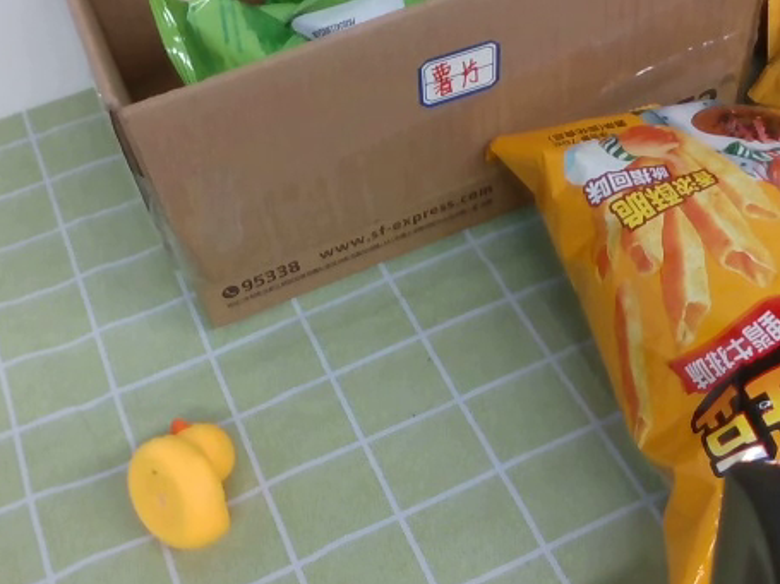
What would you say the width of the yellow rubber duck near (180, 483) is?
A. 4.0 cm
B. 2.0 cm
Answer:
A.
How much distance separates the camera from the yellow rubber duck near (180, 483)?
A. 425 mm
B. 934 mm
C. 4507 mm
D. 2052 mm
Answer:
A.
